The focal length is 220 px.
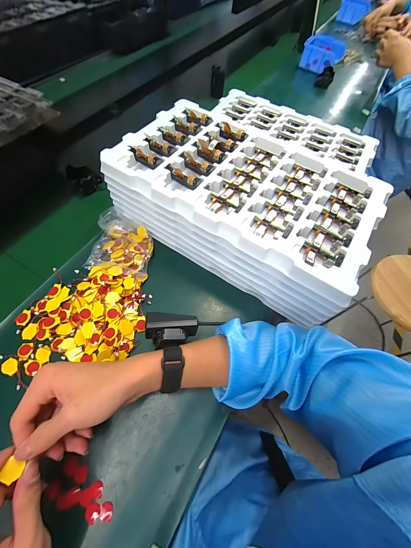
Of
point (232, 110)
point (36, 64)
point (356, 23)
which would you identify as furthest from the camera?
point (356, 23)

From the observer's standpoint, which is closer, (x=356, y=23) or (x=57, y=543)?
(x=57, y=543)

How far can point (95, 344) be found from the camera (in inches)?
13.07

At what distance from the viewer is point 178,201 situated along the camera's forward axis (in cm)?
33.1

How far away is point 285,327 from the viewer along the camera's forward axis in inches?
12.32

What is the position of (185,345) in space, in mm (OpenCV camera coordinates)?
(-25, 91, 283)

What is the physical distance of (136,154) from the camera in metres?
0.377

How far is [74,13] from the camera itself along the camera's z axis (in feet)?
2.543

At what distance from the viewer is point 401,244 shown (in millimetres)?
1429

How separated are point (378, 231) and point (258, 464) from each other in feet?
5.306

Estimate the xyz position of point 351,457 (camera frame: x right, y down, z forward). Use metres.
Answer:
(0.132, 0.166, 0.202)

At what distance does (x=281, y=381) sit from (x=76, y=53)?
1.216 metres

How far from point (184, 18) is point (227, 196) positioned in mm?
1352

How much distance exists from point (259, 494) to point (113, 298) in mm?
394

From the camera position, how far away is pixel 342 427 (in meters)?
0.207

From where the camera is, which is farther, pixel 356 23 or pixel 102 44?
pixel 356 23

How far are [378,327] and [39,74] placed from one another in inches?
68.71

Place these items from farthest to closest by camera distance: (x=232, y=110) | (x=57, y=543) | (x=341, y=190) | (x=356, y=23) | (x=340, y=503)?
(x=356, y=23) → (x=232, y=110) → (x=341, y=190) → (x=57, y=543) → (x=340, y=503)

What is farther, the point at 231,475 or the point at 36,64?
the point at 36,64

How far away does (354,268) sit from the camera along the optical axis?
0.292 m

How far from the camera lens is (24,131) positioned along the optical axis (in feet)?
1.848

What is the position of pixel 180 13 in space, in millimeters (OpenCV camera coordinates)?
(-119, -1233, 1064)

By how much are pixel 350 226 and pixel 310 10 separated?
0.976 metres
